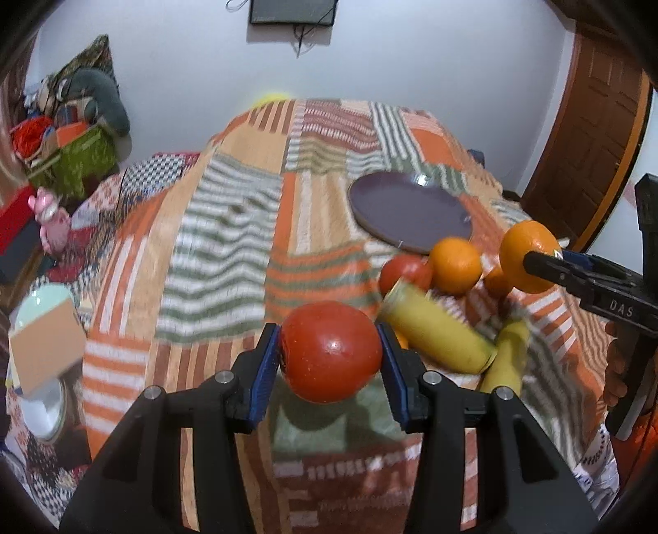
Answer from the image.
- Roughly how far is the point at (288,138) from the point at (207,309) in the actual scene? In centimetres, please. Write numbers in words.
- Thirty-seven centimetres
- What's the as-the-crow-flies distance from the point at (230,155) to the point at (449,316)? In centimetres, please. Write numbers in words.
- Thirty-seven centimetres
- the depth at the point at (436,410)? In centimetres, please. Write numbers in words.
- Six centimetres
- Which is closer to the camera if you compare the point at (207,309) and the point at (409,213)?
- The point at (207,309)
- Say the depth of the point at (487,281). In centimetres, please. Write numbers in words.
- Twenty-six centimetres
